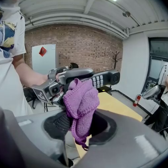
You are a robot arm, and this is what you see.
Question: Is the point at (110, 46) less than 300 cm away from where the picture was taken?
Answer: Yes

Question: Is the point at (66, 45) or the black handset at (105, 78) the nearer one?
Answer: the black handset at (105, 78)

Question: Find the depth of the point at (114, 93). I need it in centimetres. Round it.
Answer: Roughly 215 cm.

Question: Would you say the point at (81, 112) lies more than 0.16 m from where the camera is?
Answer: No

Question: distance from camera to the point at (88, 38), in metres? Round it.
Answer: About 1.28 m.

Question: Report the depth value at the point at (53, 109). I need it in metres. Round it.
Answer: 1.12 m from the camera.

